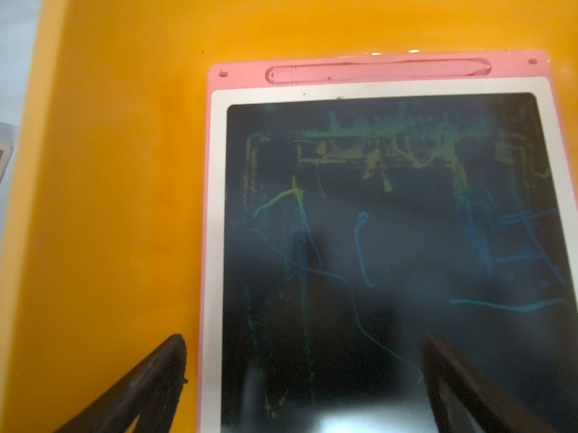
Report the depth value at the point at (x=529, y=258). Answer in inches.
4.3 inches
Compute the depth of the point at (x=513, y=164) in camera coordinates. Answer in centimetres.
11.5 centimetres
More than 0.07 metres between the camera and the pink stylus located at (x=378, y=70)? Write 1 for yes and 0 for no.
1
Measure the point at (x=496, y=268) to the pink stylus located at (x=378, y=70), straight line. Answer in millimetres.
112 millimetres
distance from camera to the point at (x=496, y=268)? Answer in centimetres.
11.1 centimetres
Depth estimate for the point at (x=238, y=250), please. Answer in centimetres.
12.6 centimetres
